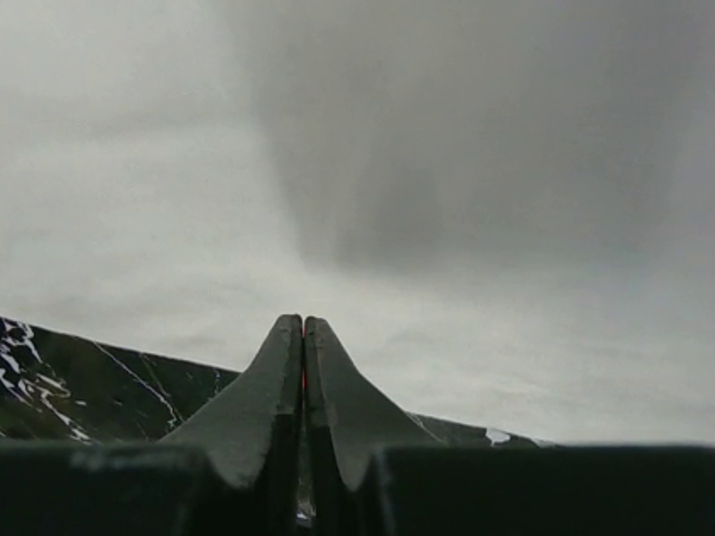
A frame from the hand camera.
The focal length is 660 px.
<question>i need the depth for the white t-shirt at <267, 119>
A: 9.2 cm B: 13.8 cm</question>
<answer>B</answer>
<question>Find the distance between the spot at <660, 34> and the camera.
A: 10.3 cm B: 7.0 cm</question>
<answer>A</answer>
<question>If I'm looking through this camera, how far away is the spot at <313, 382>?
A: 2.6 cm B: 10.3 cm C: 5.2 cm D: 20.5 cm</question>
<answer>B</answer>
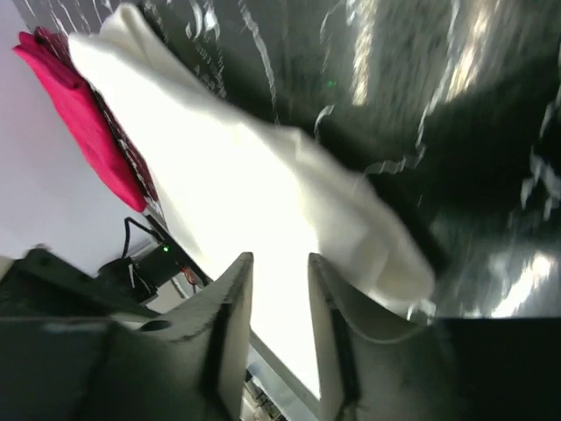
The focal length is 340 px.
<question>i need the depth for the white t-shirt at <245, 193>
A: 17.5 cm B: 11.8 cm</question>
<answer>A</answer>
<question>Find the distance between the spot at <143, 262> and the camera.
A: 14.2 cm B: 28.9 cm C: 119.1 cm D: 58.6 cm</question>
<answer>D</answer>
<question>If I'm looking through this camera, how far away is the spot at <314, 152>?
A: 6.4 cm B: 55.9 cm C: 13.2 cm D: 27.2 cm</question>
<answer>C</answer>
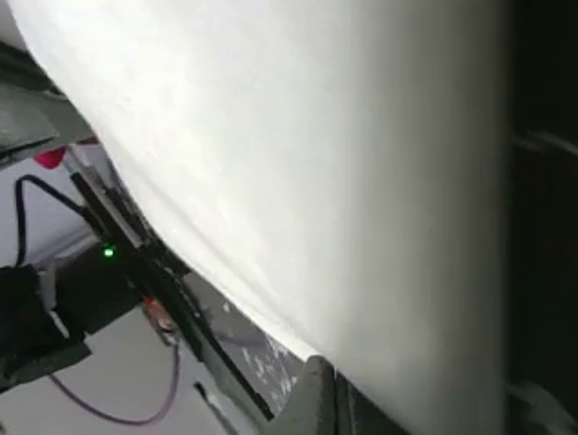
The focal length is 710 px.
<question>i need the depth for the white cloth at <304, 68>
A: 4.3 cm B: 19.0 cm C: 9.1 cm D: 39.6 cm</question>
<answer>C</answer>
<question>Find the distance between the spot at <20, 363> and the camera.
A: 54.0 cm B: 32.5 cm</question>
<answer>A</answer>
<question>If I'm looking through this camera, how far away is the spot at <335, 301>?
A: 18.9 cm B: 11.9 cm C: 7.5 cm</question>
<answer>B</answer>
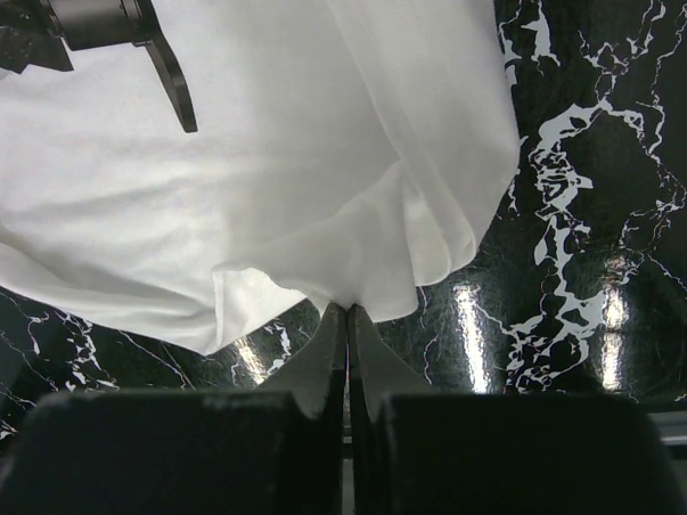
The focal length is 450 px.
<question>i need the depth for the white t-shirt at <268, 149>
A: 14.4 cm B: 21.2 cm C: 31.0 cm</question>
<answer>B</answer>
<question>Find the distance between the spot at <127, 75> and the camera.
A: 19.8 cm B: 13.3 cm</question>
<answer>A</answer>
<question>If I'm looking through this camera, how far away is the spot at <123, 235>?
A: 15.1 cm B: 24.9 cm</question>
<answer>B</answer>
